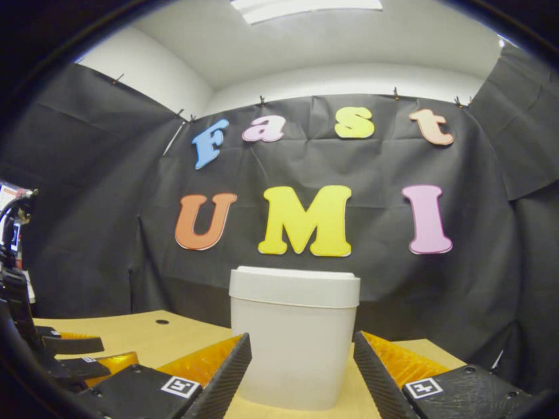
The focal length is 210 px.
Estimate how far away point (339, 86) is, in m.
1.465
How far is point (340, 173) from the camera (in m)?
0.836
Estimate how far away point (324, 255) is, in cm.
77.4
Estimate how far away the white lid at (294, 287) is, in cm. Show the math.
Real size ≈ 18.3 cm
Edges: (230, 283), (359, 291)
Apparent size = √((359 − 230)² + (291 − 283)²) = 129 px
Depth = focal length × real size / apparent size = 210 × 18.3 / 129 = 29.8 cm
